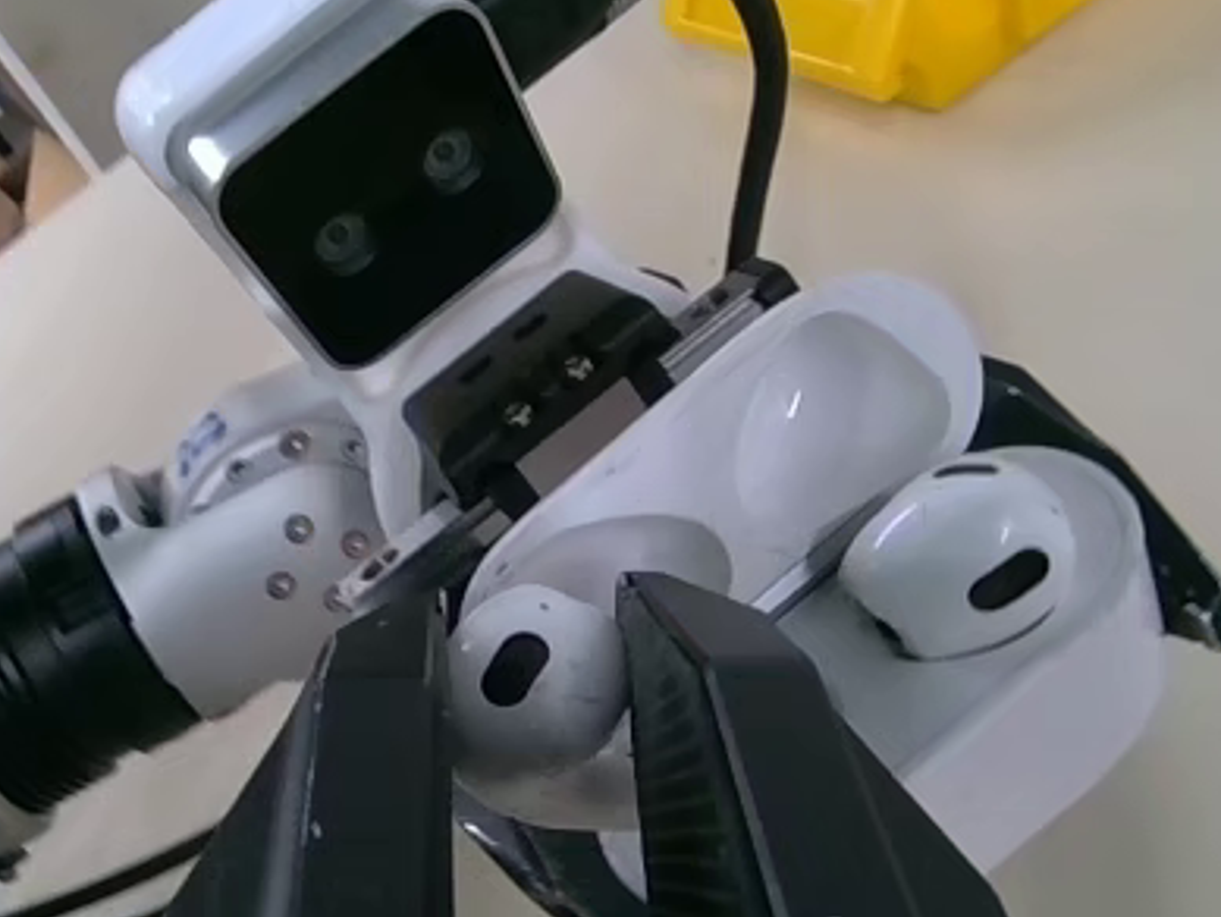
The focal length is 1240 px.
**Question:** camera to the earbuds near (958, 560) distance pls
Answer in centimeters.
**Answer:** 11.0 centimeters

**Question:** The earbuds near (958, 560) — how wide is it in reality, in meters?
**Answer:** 0.019 meters

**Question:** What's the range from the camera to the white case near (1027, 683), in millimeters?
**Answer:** 112 millimeters

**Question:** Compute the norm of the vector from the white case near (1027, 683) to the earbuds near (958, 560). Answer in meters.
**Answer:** 0.014 meters

